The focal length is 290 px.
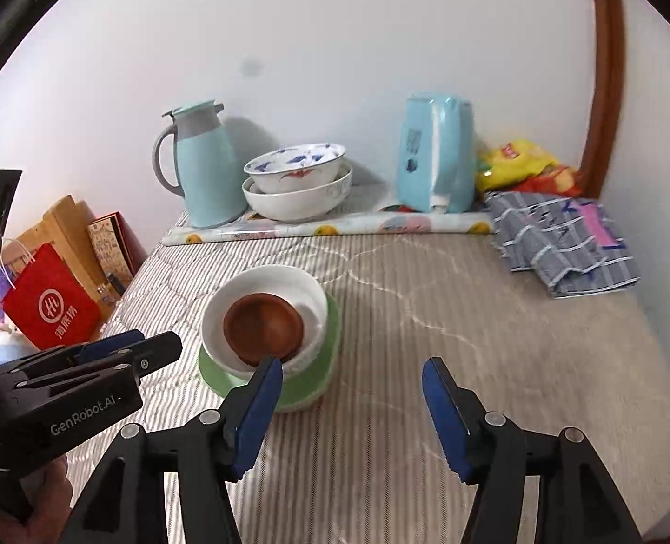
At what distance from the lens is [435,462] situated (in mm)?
197

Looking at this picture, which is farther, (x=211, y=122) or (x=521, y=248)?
(x=211, y=122)

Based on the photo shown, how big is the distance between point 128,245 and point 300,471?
34.12 inches

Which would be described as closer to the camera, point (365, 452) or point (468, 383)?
point (365, 452)

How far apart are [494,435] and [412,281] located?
0.308 meters

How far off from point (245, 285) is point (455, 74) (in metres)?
0.532

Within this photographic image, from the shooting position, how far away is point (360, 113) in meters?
0.502

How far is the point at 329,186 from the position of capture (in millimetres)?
420

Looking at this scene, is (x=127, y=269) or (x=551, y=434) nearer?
(x=551, y=434)

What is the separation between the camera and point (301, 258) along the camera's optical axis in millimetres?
421

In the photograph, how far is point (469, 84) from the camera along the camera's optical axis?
432 mm

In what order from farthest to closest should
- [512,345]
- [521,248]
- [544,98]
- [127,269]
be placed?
[127,269]
[544,98]
[521,248]
[512,345]

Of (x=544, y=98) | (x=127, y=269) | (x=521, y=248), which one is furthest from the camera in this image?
(x=127, y=269)

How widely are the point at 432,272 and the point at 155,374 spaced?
0.389m

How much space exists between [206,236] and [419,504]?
1.641 ft

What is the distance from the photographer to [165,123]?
512 mm

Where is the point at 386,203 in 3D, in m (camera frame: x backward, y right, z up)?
(-0.521, 0.095, 0.130)

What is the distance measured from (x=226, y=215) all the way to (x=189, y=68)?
351 mm

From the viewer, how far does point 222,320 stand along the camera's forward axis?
0.859ft

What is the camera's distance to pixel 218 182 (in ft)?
1.580

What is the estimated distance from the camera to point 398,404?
0.246m

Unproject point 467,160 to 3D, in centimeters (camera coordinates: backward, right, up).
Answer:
(-40.9, 21.4, 18.8)

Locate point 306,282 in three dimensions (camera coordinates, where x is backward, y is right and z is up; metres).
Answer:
(-0.274, -0.028, -0.010)
